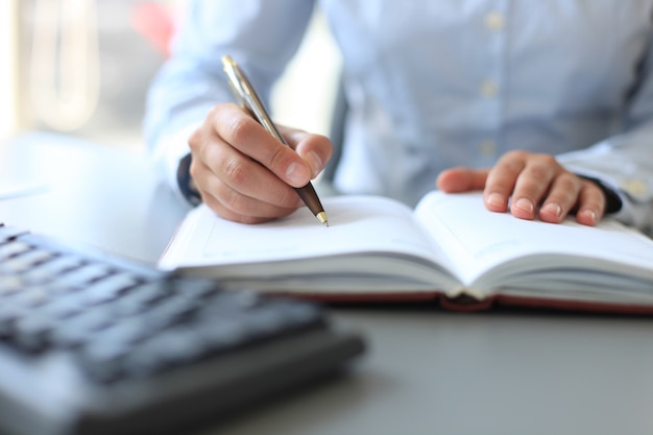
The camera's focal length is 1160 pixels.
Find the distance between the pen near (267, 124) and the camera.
70.7 cm.
